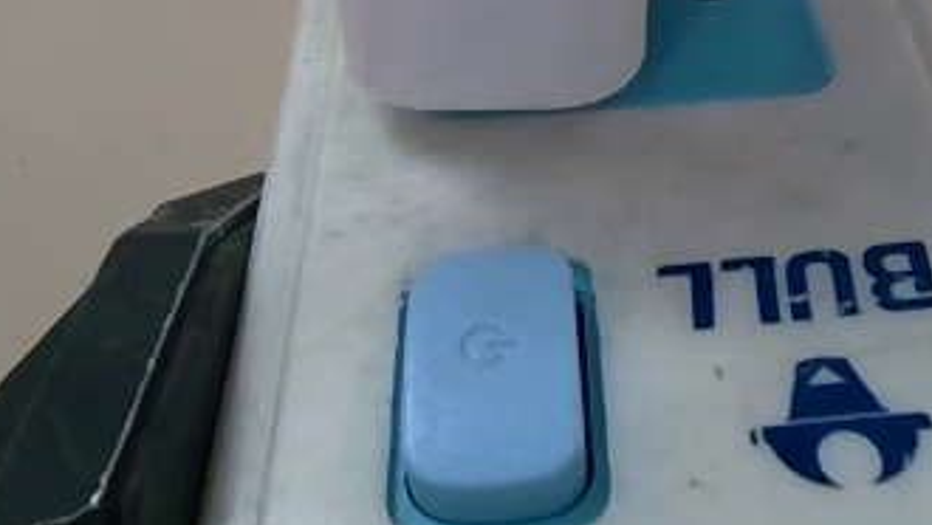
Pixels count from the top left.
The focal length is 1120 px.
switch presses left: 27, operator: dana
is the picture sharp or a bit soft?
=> a bit soft and blurry
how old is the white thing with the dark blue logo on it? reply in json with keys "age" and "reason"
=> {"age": null, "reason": "can't tell its age from a photo"}
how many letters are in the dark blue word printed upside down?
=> there are four letters.
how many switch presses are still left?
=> there are 27 switch presses left.
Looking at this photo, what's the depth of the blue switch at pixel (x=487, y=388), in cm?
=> 6.8 centimeters.
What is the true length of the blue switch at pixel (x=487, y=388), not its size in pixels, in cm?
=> 1.8 centimeters.
